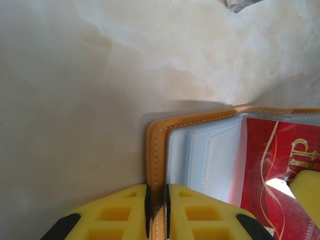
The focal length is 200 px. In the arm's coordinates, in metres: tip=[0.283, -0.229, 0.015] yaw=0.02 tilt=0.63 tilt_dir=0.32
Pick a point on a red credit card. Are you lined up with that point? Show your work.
Red credit card: at (280, 170)
Spot straight below the gripper: (158, 193)
Error right in the image ≈ 0.069 m
Error up in the image ≈ 0.001 m
Image right, in the arm's axes = (cos(yaw), sin(yaw)) = (cos(0.02), sin(0.02)) = (1.000, 0.020)
Image up, in the arm's axes = (-sin(yaw), cos(yaw)) = (-0.020, 1.000)
Move = error right × image right + error up × image up = 0.069 × (1.000, 0.020) + 0.001 × (-0.020, 1.000) = (0.069, 0.002) m
Target = tip + move = (0.283, -0.229) + (0.069, 0.002) = (0.352, -0.227) m
Distance to move = √(0.069² + 0.002²) = 0.069 m
Lined up (within 0.02 m)? 0.069 ≥ 0.02, so no
